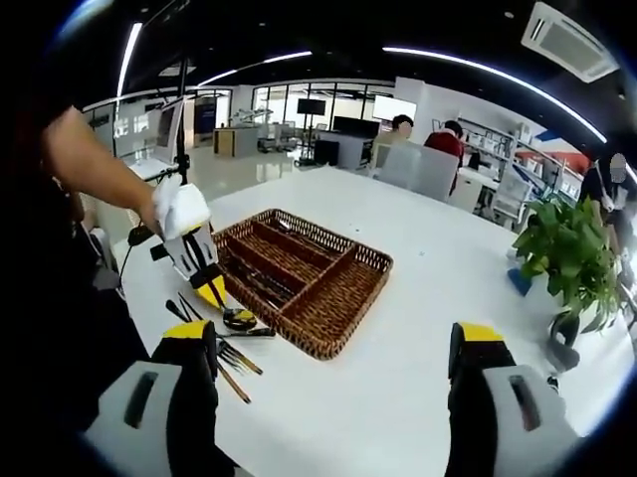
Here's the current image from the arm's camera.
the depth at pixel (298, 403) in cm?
19.9 centimetres
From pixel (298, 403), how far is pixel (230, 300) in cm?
21.9 centimetres
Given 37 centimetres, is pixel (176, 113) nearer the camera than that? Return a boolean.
false
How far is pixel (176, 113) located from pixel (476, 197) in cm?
310.8 centimetres
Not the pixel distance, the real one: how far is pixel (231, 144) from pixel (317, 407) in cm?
530.6 centimetres
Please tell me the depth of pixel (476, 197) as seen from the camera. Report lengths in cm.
231.8 centimetres
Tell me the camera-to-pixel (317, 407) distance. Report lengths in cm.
19.8 centimetres
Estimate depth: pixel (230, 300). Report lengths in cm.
33.7 centimetres
